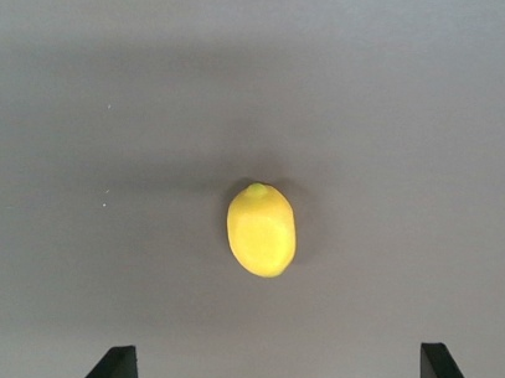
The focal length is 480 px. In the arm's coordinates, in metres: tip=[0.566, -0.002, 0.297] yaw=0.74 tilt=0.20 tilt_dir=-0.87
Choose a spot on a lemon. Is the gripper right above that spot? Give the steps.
Lemon: pixel (262, 232)
Going straight down, the gripper lands at: (297, 144)
Gap right in the image ≈ -0.031 m
Gap up in the image ≈ -0.065 m
Image right, in the arm's axes = (cos(yaw), sin(yaw)) = (cos(0.74), sin(0.74)) = (0.738, 0.674)
Image up, in the arm's axes = (-sin(yaw), cos(yaw)) = (-0.674, 0.738)
Move = gap right · image right + gap up · image up = -0.031 · (0.738, 0.674) + (-0.065) · (-0.674, 0.738) = (0.021, -0.069) m
Target = tip + move = (0.566, -0.002) + (0.021, -0.069) = (0.587, -0.071) m
Distance to move = √(0.021² + (-0.069)²) = 0.072 m
Lined up (within 0.02 m)? 0.072 ≥ 0.02, so no
